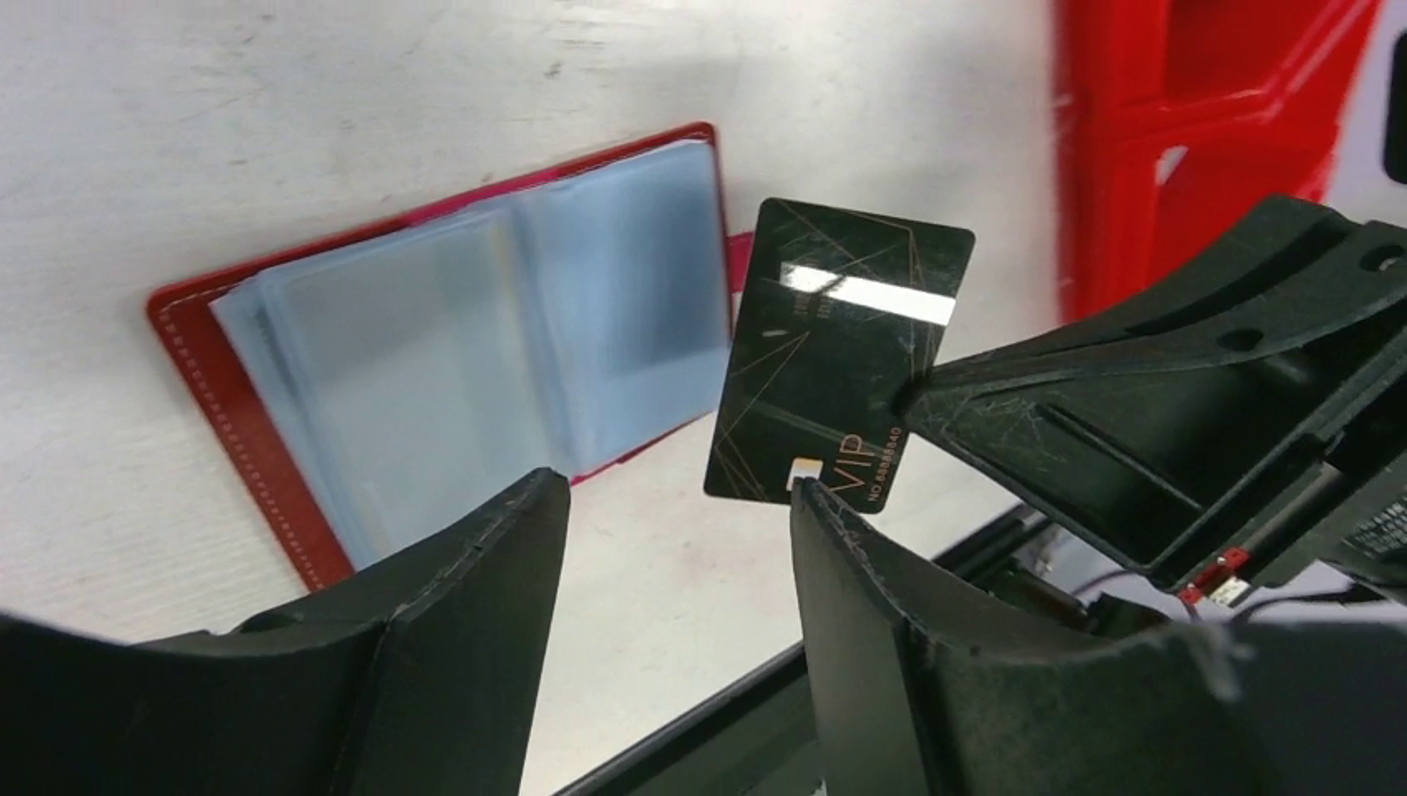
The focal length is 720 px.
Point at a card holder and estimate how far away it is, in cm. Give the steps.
Location: (485, 347)
Opposite edges: (279, 433), (722, 246)
Size in pixels = sqrt((722 - 279)**2 + (433 - 246)**2) = 481 px
True size ~ 14.1 cm
Distance = focal length * true size / size in pixels = 720 * 14.1 / 481 = 21.1 cm
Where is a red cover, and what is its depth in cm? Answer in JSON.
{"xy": [178, 307], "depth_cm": 15.5}
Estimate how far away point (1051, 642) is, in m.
0.065
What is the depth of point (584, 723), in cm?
30.8
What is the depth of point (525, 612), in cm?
11.7
